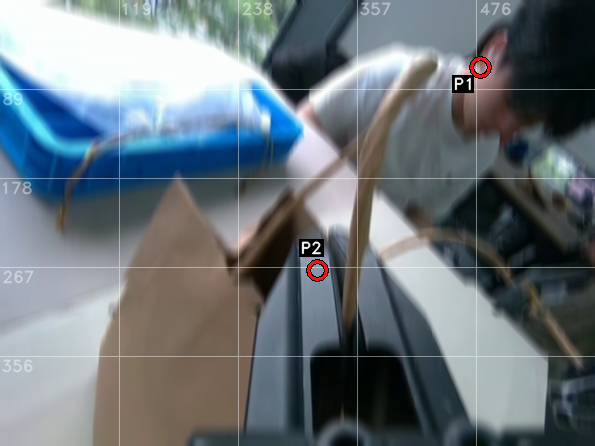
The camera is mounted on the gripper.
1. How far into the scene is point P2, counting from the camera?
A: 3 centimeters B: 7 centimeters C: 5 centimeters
B
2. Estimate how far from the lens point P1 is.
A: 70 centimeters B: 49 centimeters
A
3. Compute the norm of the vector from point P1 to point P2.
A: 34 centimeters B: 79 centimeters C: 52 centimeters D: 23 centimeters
B
